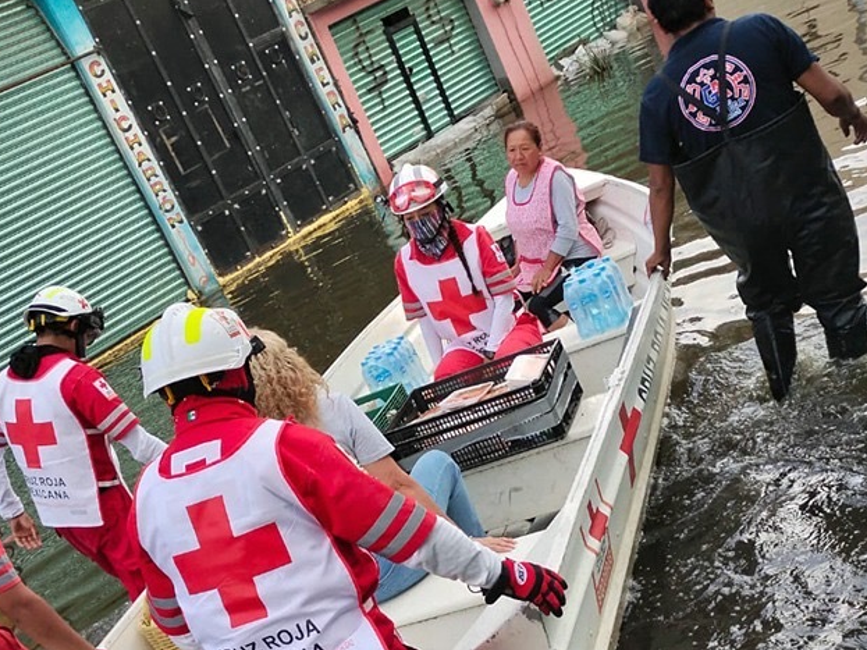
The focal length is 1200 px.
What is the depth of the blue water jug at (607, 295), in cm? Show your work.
Opposite edges: (606, 256), (617, 331)
Real size ≈ 39.5 cm
Size in the image = √((617 - 606)² + (331 - 256)²) = 76 px
Distance = focal length · real size / size in the image = 1200 · 39.5 / 76 = 623.7 cm
